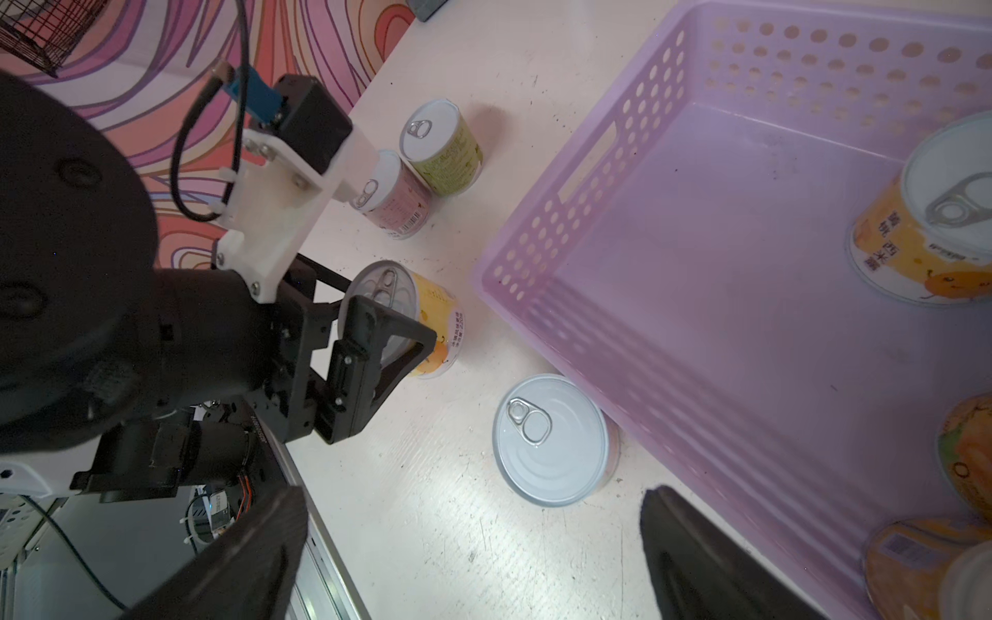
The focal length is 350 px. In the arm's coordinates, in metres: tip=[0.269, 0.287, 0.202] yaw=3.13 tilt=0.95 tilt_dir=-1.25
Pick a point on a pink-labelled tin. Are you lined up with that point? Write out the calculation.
Pink-labelled tin: at (551, 439)
Spot straight below the gripper: (573, 489)
Gap right in the picture ~ -0.011 m
Gap up in the picture ~ 0.027 m
Picture right, in the arm's axes = (cos(yaw), sin(yaw)) = (cos(3.13), sin(3.13)) = (-1.000, 0.012)
Picture up, in the arm's axes = (-sin(yaw), cos(yaw)) = (-0.012, -1.000)
Move = gap right * picture right + gap up * picture up = -0.011 * (-1.000, 0.012) + 0.027 * (-0.012, -1.000) = (0.011, -0.027) m
Target = tip + move = (0.269, 0.287) + (0.011, -0.027) = (0.280, 0.260) m
Length of the move = sqrt(0.011**2 + (-0.027)**2) = 0.029 m
Lined up (within 0.02 m)? 0.029 >= 0.02, so no
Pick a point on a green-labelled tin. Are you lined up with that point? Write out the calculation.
Green-labelled tin: at (446, 145)
Spot straight below the gripper: (573, 489)
Gap right in the picture ~ -0.098 m
Gap up in the picture ~ 0.297 m
Picture right, in the arm's axes = (cos(yaw), sin(yaw)) = (cos(3.13), sin(3.13)) = (-1.000, 0.012)
Picture up, in the arm's axes = (-sin(yaw), cos(yaw)) = (-0.012, -1.000)
Move = gap right * picture right + gap up * picture up = -0.098 * (-1.000, 0.012) + 0.297 * (-0.012, -1.000) = (0.094, -0.298) m
Target = tip + move = (0.269, 0.287) + (0.094, -0.298) = (0.363, -0.011) m
Length of the move = sqrt(0.094**2 + (-0.298)**2) = 0.312 m
Lined up (within 0.02 m)? 0.312 >= 0.02, so no
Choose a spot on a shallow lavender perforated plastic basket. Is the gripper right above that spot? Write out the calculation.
Shallow lavender perforated plastic basket: at (541, 215)
Spot straight below the gripper: (573, 489)
Gap right in the picture ~ -0.003 m
Gap up in the picture ~ 0.179 m
Picture right, in the arm's axes = (cos(yaw), sin(yaw)) = (cos(3.13), sin(3.13)) = (-1.000, 0.012)
Picture up, in the arm's axes = (-sin(yaw), cos(yaw)) = (-0.012, -1.000)
Move = gap right * picture right + gap up * picture up = -0.003 * (-1.000, 0.012) + 0.179 * (-0.012, -1.000) = (0.001, -0.179) m
Target = tip + move = (0.269, 0.287) + (0.001, -0.179) = (0.270, 0.108) m
Length of the move = sqrt(0.001**2 + (-0.179)**2) = 0.179 m
Lined up (within 0.02 m)? 0.179 >= 0.02, so no
